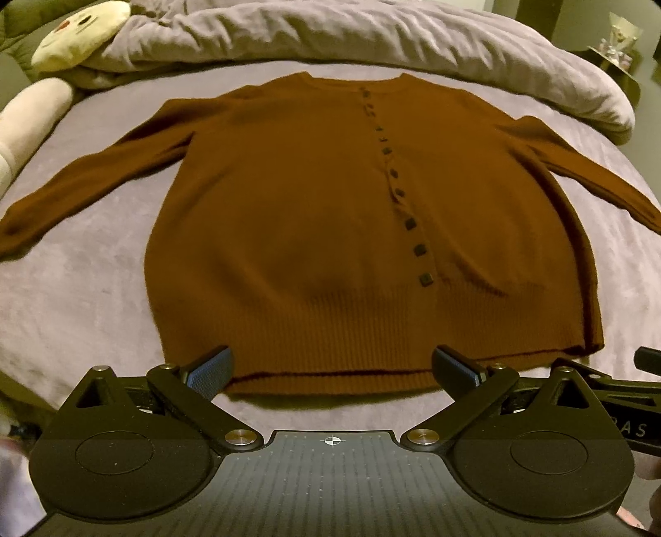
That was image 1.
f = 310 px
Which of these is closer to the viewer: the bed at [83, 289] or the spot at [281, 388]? the spot at [281, 388]
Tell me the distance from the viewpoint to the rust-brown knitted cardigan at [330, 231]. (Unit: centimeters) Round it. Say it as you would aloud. twenty-seven centimetres
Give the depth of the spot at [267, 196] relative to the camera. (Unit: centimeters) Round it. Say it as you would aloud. twenty-nine centimetres
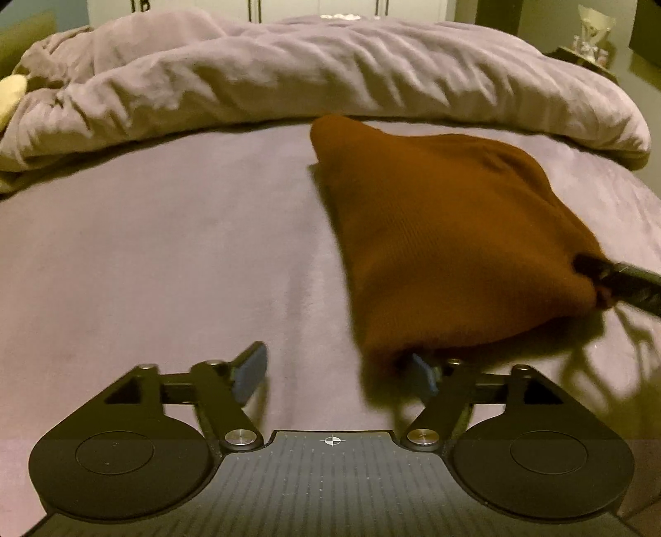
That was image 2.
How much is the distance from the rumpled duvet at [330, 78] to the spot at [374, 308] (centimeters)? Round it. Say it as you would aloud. thirty-five centimetres
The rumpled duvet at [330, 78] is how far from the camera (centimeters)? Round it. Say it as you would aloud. thirty-six centimetres
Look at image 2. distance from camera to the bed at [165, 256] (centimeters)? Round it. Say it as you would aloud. twenty-four centimetres
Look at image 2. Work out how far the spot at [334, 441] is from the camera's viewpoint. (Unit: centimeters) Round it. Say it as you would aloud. six centimetres
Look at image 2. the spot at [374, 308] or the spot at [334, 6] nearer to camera the spot at [374, 308]
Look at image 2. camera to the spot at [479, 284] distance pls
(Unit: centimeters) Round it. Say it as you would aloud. fourteen centimetres
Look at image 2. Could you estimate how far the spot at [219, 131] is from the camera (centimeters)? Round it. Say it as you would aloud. forty centimetres
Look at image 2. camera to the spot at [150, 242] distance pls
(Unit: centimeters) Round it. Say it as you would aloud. twenty-five centimetres
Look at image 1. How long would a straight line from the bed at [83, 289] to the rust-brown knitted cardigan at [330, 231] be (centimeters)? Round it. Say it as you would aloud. twenty-six centimetres
